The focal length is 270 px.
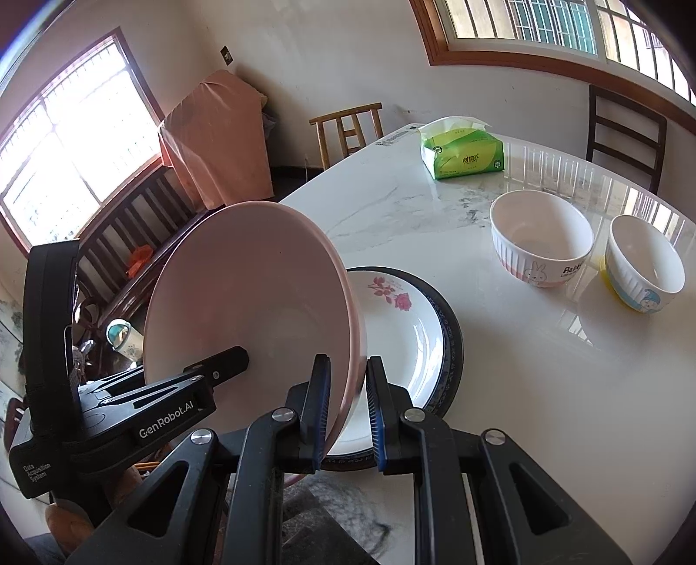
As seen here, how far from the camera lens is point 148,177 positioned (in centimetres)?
184.2

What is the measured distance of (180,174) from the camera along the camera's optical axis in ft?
5.878

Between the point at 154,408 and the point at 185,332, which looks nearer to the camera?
the point at 154,408

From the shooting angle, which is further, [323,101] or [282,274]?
[323,101]

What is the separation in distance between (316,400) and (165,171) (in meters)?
2.810

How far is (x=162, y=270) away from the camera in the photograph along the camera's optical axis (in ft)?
0.481

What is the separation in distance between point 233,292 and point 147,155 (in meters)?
2.927

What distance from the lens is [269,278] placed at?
166 millimetres

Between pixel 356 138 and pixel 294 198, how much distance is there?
1047 mm

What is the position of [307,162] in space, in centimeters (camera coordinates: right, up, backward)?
(-33.6, 112.8, -206.5)

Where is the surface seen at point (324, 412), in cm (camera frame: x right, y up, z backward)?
(-0.7, -3.9, -8.4)

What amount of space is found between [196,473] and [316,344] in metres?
0.115

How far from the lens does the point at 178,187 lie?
2077mm

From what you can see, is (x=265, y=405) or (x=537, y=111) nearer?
(x=265, y=405)

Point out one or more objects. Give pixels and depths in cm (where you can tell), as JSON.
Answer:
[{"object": "green tissue pack", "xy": [463, 152], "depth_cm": 35.5}, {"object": "yellow-based bowl", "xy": [644, 265]}, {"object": "table", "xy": [544, 413], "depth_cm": 15.7}, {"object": "rabbit-print bowl", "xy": [540, 244], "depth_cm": 24.8}, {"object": "dark chair", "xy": [627, 126]}, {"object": "pink bowl", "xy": [244, 287], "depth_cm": 17.1}]

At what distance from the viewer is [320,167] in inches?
78.91

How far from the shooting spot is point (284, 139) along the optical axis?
2.002m

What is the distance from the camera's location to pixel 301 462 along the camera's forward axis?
0.208ft
